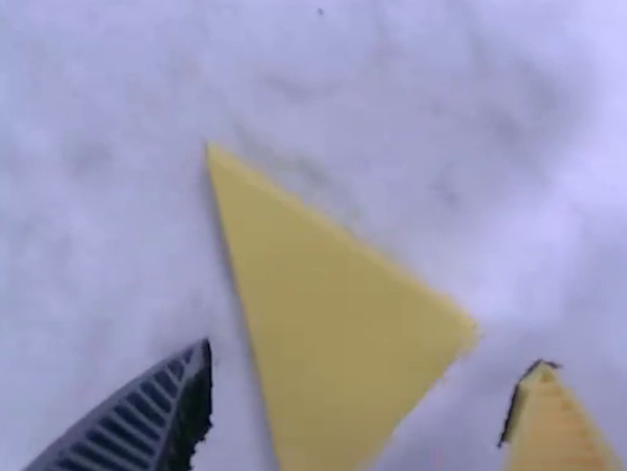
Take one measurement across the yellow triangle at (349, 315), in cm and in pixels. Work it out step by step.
Physical span ≈ 3.9 cm
Edges: (250, 339), (436, 295)
Apparent span = √((436 - 250)² + (339 - 295)²) = 191 px
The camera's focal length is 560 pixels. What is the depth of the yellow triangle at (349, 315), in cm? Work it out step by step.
Depth = focal length × physical span / apparent span = 560 × 3.9 / 191 = 11.4 cm
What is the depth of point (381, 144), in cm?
10.7
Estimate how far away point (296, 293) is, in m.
0.12
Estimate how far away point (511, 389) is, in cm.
13.0
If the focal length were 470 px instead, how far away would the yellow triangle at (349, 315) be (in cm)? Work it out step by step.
Depth = focal length × physical span / apparent span = 470 × 3.9 / 191 = 9.6 cm
